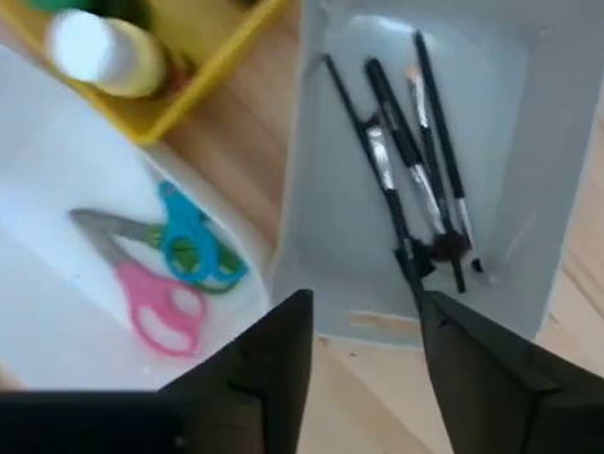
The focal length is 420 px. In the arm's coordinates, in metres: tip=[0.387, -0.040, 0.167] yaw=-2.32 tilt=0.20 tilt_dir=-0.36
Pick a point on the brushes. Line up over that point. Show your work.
Brushes: at (414, 164)
Going straight down, the gripper lands at: (366, 219)
Offset right in the picture ≈ 0.029 m
Offset up in the picture ≈ 0.036 m
Picture right, in the arm's axes = (cos(yaw), sin(yaw)) = (cos(-2.32), sin(-2.32)) = (-0.681, -0.732)
Picture up, in the arm's axes = (-sin(yaw), cos(yaw)) = (0.732, -0.681)
Move = offset right · picture right + offset up · picture up = 0.029 · (-0.681, -0.732) + 0.036 · (0.732, -0.681) = (0.007, -0.046) m
New position = tip + move = (0.387, -0.040) + (0.007, -0.046) = (0.394, -0.086) m
Distance to move = √(0.007² + (-0.046)²) = 0.047 m
Lined up before moving (within 0.02 m)? 0.047 ≥ 0.02, so no
